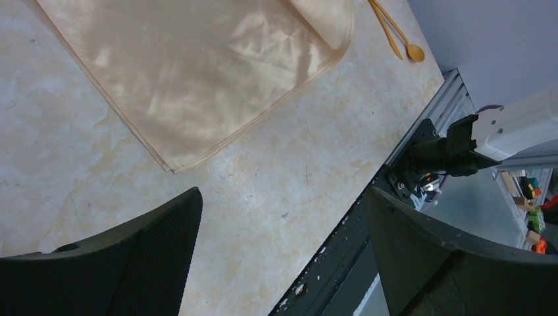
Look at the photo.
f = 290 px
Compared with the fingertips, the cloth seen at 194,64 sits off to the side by 0.11 m left.
